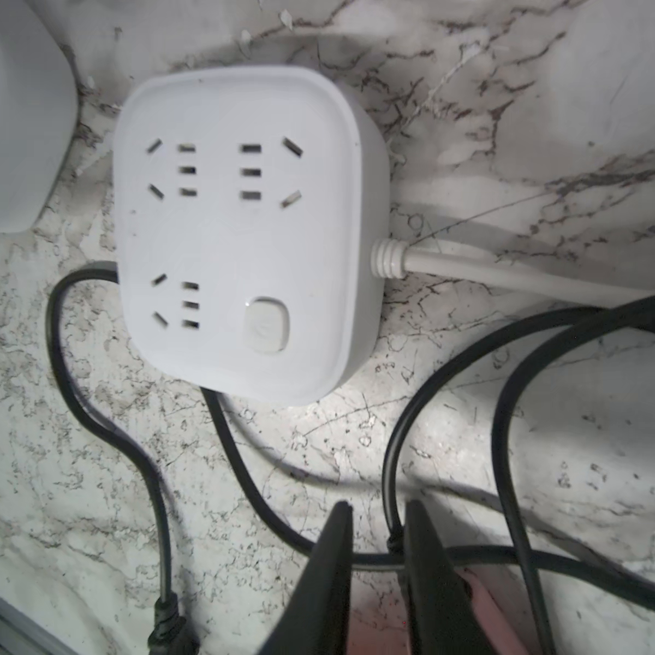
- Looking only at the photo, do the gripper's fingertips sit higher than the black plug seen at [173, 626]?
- Yes.
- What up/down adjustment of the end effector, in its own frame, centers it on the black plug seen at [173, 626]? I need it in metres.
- It's 0.124 m down in the gripper's frame.
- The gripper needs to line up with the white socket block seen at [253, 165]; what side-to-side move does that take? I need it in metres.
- It's 0.040 m left.
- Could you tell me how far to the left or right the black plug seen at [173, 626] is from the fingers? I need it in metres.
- Looks like 0.105 m left.
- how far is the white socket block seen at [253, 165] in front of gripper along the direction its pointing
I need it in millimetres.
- Something like 57 mm.
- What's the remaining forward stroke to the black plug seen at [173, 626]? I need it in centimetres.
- It's 3.7 cm.
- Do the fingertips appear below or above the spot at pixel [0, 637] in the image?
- The fingertips appear above the spot at pixel [0, 637] in the image.
